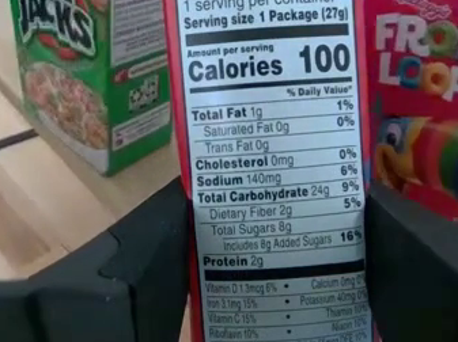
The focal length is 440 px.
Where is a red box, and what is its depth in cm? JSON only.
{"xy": [272, 118], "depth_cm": 9.2}
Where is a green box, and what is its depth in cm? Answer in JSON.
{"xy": [82, 10], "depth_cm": 17.0}
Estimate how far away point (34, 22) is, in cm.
19.7
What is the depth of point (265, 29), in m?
0.09
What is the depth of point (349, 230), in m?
0.09
